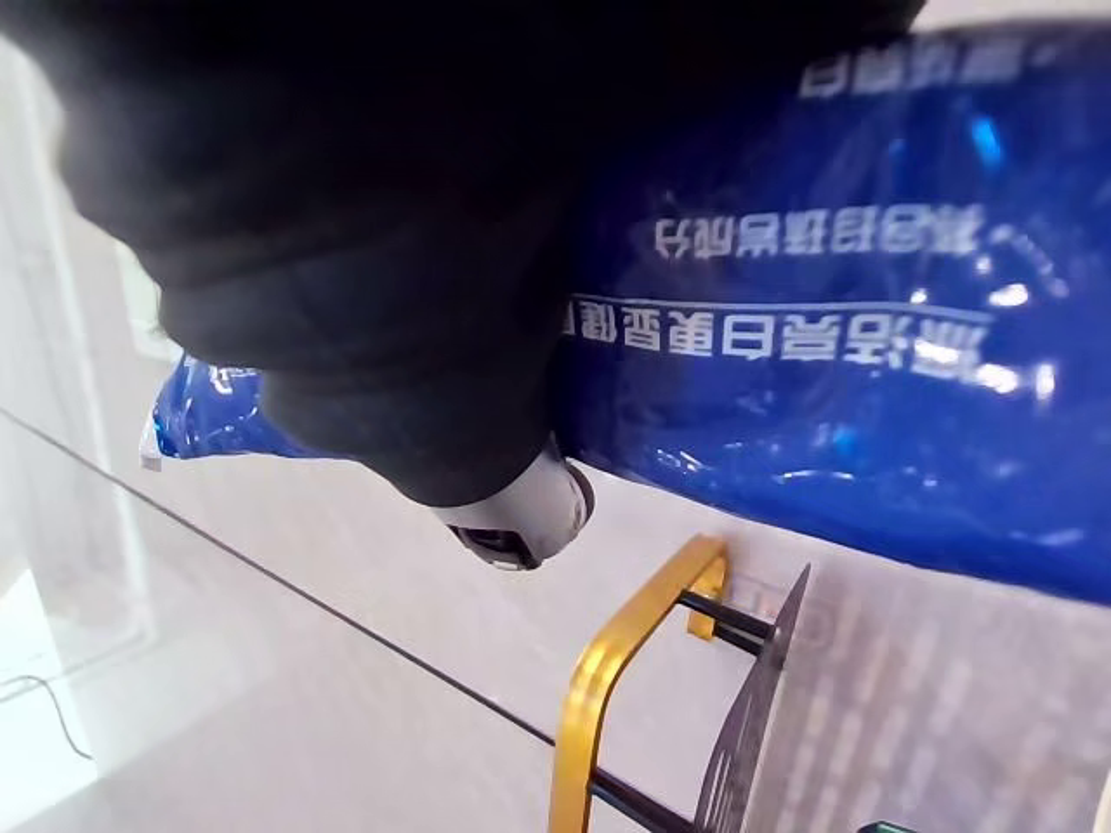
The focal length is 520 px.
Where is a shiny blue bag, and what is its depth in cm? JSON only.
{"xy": [839, 311], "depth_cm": 5.7}
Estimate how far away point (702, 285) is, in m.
0.06
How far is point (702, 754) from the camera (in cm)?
27.1
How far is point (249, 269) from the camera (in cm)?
5.0
